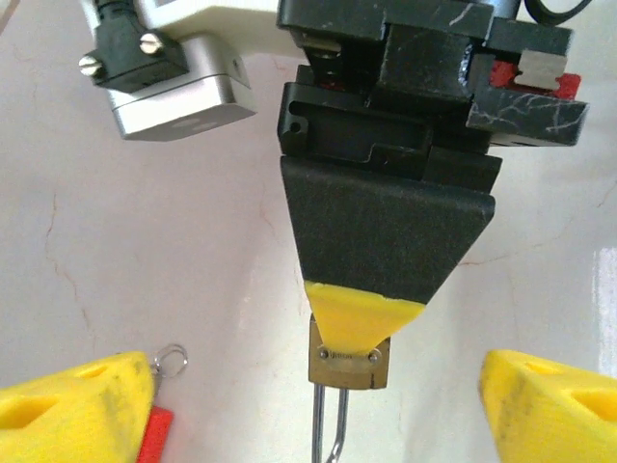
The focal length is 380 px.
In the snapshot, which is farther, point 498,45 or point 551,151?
point 551,151

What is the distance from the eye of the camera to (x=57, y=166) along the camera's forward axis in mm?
374

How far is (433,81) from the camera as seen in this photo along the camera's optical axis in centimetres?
7.7

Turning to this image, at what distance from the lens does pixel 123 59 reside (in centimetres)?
10.6

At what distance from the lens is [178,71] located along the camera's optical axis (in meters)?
0.111

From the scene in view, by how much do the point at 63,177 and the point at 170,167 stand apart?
0.402 feet

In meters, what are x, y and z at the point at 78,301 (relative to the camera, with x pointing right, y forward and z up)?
(-0.189, 0.308, -0.058)

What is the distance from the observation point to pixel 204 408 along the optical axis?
249mm

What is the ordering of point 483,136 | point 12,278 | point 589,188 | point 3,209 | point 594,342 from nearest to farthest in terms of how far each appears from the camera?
1. point 483,136
2. point 594,342
3. point 589,188
4. point 12,278
5. point 3,209

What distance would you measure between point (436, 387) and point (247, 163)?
0.694 feet

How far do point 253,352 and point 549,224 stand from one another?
204mm

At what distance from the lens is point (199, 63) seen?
0.365 ft

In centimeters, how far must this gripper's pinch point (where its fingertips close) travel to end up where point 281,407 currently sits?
16.2

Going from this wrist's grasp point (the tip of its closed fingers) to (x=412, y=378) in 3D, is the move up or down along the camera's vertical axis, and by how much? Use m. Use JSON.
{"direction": "down", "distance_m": 0.052}

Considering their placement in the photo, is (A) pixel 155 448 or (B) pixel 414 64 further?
(A) pixel 155 448

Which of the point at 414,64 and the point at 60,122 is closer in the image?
the point at 414,64

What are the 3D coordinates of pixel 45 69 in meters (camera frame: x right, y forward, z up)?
(-0.308, 0.439, 0.188)

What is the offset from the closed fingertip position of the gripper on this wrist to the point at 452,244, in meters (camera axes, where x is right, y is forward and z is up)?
(0.037, 0.009, 0.031)

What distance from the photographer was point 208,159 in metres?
0.323

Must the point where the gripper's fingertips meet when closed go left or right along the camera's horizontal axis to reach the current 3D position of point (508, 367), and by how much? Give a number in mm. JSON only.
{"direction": "right", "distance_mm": 42}

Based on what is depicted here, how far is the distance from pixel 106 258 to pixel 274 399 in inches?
7.35

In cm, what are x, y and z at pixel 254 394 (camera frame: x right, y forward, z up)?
(-3.5, 24.3, -10.5)

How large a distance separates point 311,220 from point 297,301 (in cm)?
16.1

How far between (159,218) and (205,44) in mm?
229

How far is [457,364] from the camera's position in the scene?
21.7 centimetres

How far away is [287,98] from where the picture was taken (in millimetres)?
103

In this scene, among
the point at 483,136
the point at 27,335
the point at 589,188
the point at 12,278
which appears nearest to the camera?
the point at 483,136
